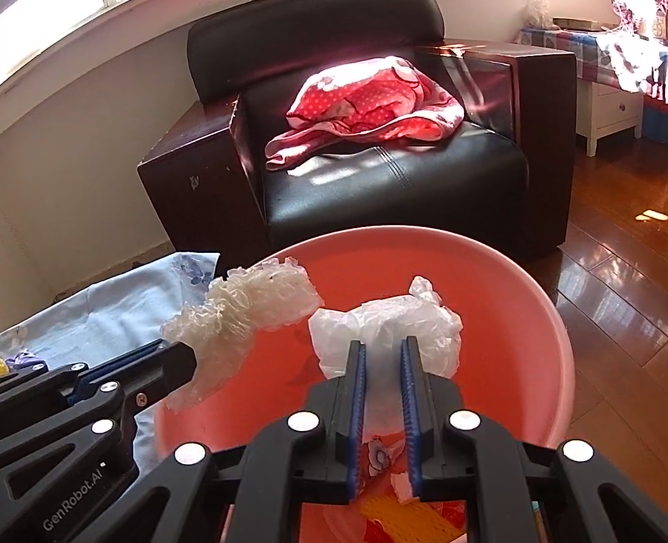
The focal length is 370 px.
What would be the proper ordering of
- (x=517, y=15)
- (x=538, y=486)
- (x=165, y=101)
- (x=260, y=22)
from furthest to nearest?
(x=517, y=15), (x=165, y=101), (x=260, y=22), (x=538, y=486)

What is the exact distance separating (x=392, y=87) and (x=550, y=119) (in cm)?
38.4

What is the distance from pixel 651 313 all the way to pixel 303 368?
825mm

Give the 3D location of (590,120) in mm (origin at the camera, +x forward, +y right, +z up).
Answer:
(1129, 1009, 601)

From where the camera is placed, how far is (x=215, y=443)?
0.20 metres

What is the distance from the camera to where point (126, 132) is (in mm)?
1091

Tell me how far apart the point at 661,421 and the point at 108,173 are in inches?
68.09

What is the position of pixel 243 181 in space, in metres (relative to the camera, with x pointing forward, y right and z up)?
(0.601, -0.155, 0.149)

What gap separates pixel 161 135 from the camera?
3.755 feet

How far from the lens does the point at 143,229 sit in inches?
52.36

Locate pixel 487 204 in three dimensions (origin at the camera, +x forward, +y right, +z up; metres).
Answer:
(0.696, 0.307, 0.134)

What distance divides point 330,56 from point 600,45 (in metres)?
0.97

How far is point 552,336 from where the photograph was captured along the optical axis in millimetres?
152

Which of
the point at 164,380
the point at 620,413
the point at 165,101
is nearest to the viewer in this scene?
the point at 164,380

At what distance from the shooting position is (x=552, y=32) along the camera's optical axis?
3.487ft

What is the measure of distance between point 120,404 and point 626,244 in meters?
1.15

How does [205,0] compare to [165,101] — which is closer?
[205,0]

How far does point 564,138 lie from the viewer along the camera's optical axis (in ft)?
2.19

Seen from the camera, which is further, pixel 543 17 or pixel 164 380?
pixel 543 17

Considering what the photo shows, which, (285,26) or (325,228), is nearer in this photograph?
(325,228)

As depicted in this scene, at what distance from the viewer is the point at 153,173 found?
556mm

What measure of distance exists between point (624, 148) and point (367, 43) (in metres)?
1.24

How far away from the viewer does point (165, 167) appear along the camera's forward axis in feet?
1.83
